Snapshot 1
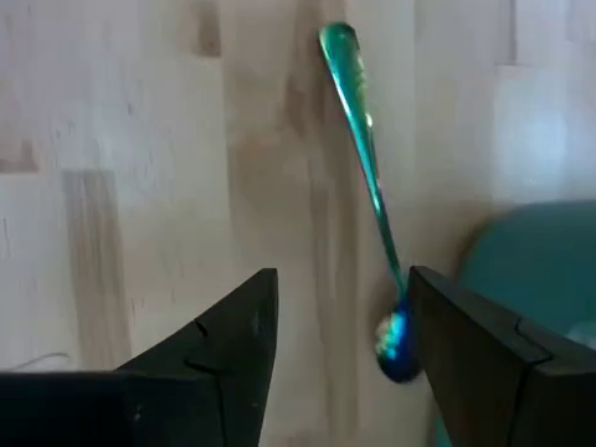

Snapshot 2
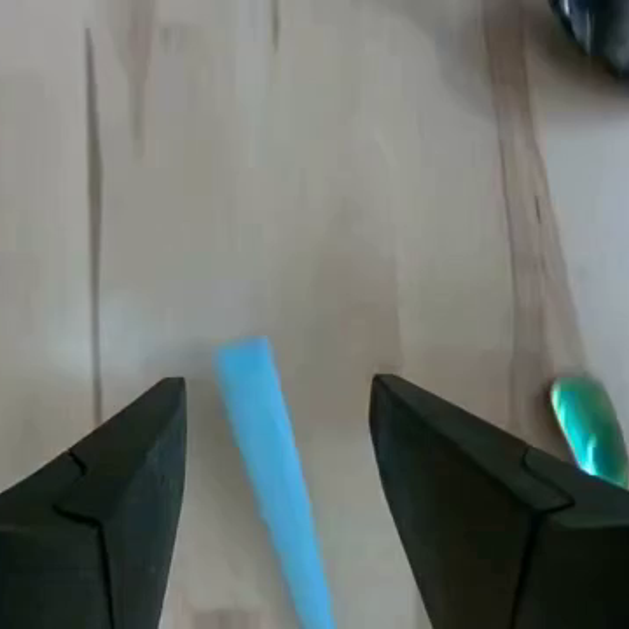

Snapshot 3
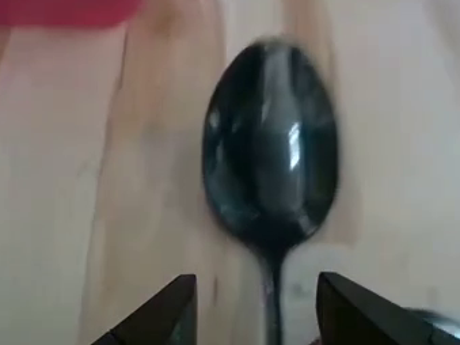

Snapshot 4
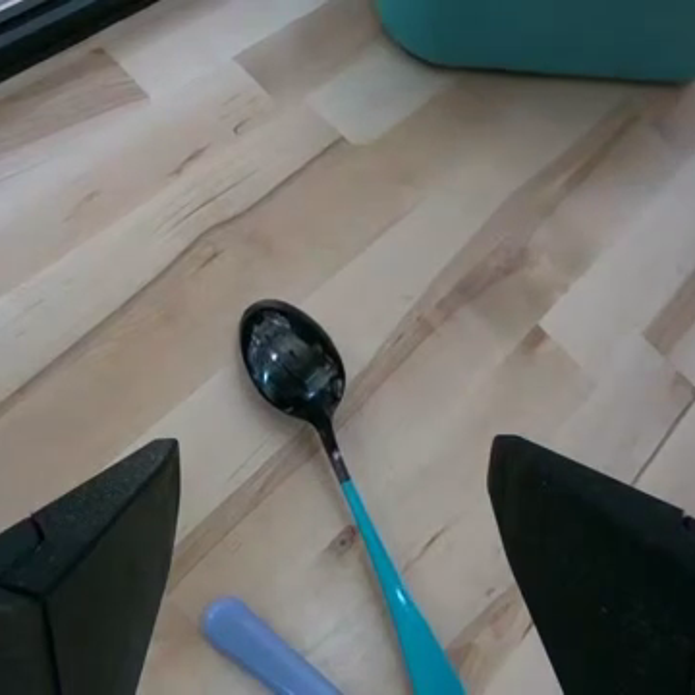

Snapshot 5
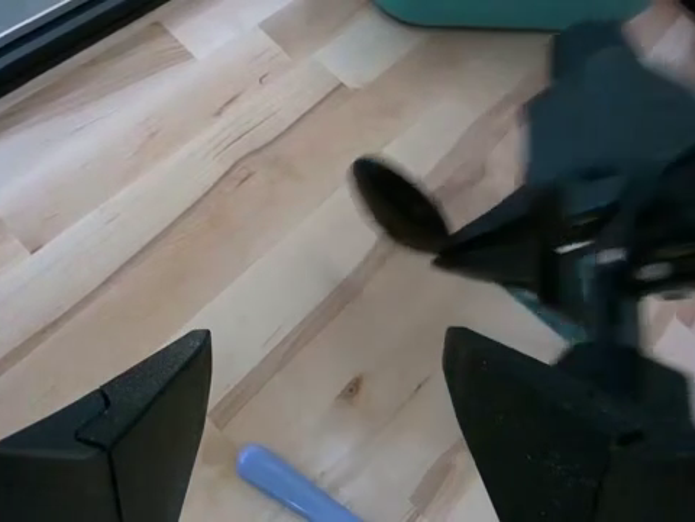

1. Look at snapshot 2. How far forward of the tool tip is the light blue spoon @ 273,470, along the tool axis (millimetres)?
38
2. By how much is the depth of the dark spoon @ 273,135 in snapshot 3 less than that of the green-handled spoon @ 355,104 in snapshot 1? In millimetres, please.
47
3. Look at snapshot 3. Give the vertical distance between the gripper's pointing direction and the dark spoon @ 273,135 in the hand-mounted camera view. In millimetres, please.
up by 34
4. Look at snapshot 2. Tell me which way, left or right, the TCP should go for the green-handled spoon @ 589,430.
right
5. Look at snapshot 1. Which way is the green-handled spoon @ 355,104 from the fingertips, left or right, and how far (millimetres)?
right by 8
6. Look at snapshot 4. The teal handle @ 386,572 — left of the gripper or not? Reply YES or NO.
NO
